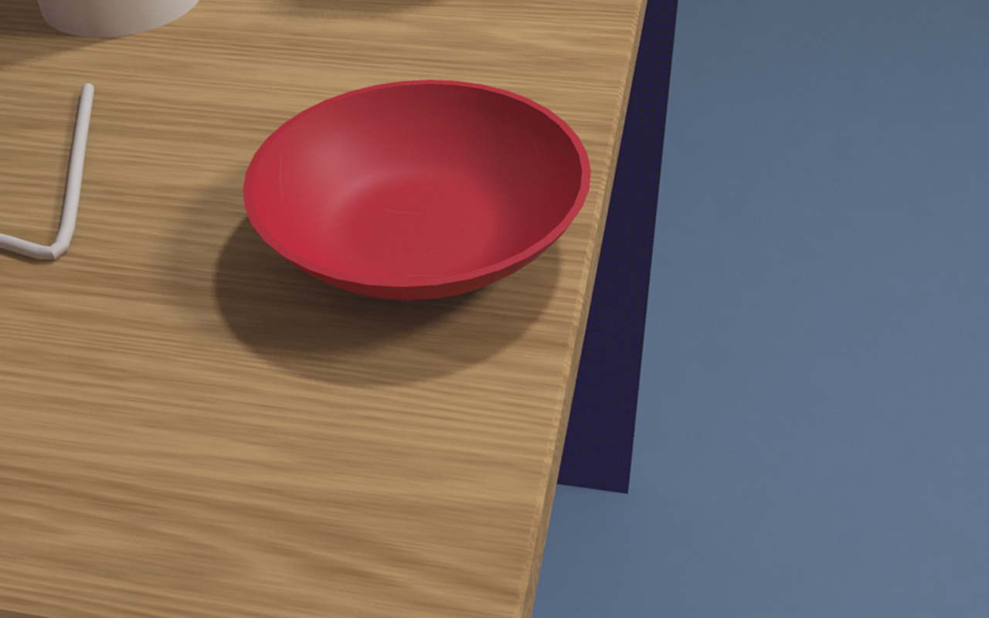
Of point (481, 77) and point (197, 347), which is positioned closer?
point (197, 347)

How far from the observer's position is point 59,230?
15.20 inches

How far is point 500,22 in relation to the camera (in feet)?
1.632

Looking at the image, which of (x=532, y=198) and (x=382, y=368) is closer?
(x=382, y=368)

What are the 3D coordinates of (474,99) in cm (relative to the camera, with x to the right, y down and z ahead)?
(-0.8, -7.9, 40.5)

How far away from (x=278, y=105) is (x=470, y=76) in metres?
0.083

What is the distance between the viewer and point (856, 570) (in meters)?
1.238

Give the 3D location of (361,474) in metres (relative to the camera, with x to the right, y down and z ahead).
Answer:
(-0.038, 0.047, 0.307)

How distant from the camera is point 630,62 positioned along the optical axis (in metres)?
0.476

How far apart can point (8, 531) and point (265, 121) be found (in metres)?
0.204

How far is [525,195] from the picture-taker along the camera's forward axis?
1.273 ft

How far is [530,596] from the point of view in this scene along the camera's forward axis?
0.965 feet

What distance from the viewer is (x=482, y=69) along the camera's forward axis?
0.468 metres

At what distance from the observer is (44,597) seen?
0.920 feet

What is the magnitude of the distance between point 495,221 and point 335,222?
57 millimetres

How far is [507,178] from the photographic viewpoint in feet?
1.300

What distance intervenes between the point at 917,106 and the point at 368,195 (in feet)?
5.792

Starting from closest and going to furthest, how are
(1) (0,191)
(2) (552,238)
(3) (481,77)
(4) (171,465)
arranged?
(4) (171,465)
(2) (552,238)
(1) (0,191)
(3) (481,77)

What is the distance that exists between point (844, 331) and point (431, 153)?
1.231 meters

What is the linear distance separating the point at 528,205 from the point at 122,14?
23.1 cm

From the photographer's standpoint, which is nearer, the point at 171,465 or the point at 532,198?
the point at 171,465

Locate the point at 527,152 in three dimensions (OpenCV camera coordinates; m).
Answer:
(0.012, -0.057, 0.394)

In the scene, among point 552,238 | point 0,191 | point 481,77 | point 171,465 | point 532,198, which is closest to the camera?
point 171,465
